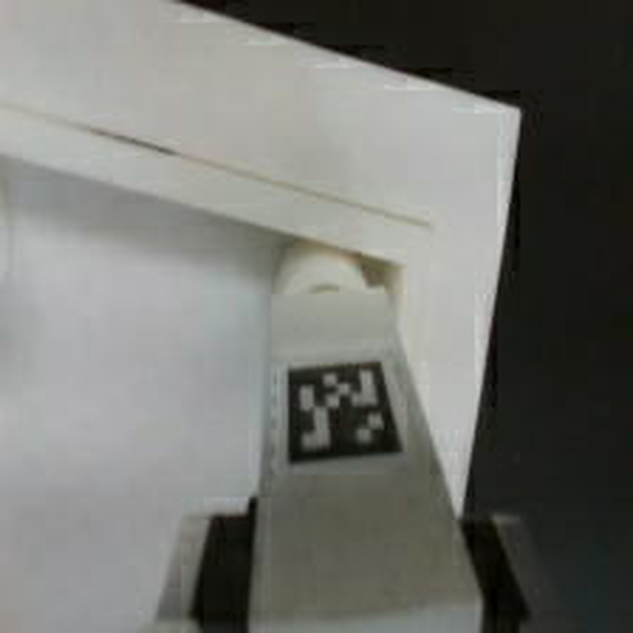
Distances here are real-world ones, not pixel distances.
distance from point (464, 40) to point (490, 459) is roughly 3.3 inches
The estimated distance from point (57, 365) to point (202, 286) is 2.0 inches.
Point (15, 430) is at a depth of 6.0 inches.
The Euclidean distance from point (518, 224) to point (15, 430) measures 6.9 inches.
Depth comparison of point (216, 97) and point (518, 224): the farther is point (518, 224).
